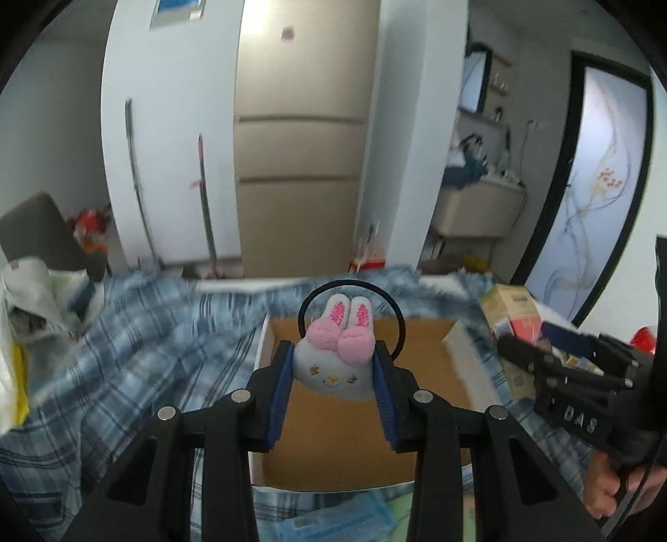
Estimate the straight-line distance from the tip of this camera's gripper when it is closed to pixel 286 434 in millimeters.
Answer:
143

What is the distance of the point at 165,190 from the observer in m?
1.227

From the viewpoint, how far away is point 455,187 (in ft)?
4.064

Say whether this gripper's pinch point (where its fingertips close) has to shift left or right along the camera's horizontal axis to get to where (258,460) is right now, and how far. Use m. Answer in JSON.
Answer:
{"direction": "left", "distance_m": 0.062}

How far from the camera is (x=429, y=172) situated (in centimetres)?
116.1

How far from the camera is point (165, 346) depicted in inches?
10.05

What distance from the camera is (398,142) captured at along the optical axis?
1140mm

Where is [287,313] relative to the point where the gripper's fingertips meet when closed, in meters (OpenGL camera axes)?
(-0.060, -0.007, -0.199)

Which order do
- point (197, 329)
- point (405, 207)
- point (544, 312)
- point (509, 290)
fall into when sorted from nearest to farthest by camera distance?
point (509, 290) → point (197, 329) → point (544, 312) → point (405, 207)

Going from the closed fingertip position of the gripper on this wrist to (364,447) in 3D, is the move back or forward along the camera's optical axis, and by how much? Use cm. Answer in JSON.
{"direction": "forward", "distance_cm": 7.5}

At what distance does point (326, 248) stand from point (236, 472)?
46.23 inches

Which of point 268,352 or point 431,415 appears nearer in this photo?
point 431,415

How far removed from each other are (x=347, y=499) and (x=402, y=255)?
1.402 m

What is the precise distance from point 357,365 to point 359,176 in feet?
3.402

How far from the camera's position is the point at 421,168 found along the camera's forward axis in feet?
3.735

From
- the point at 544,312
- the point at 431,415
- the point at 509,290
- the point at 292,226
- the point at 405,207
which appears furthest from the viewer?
the point at 405,207

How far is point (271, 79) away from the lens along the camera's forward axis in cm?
68.6

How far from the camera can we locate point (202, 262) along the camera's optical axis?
5.242 feet

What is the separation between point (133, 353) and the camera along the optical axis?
224mm

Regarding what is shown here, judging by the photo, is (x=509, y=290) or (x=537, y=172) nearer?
(x=509, y=290)

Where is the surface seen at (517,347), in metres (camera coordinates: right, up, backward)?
(0.119, -0.043, -0.131)

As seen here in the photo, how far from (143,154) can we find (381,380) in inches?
65.63

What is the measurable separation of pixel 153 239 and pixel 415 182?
1.637m

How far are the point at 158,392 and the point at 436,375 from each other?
1.031ft

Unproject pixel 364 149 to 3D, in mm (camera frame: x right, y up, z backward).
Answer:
(125, 537, -947)

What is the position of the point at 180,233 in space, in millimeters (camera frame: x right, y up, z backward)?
(-990, 308, -1429)

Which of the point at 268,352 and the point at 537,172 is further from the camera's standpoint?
the point at 537,172
